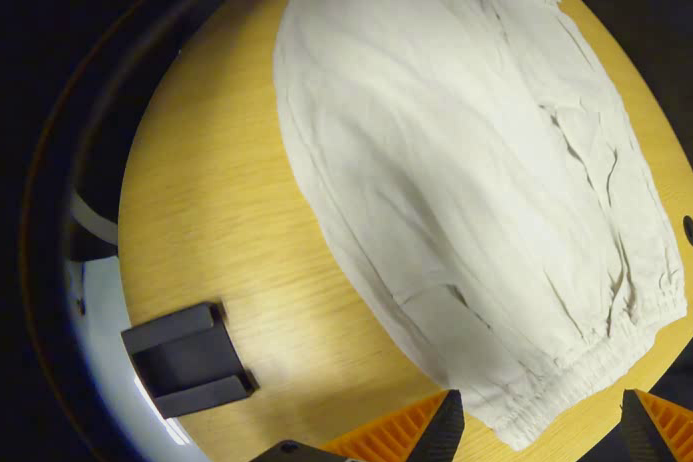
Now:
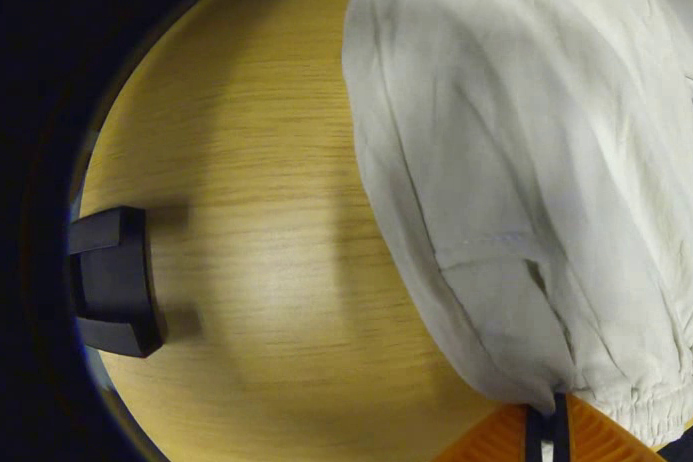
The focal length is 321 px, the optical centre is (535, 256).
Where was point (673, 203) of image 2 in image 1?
[555, 203]
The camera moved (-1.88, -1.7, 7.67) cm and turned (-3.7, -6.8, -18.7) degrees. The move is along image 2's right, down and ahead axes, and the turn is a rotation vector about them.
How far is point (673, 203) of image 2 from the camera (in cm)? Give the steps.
Match in image 1: (555, 203)
Lens distortion: too large to triangulate
Estimated depth: about 17.9 cm
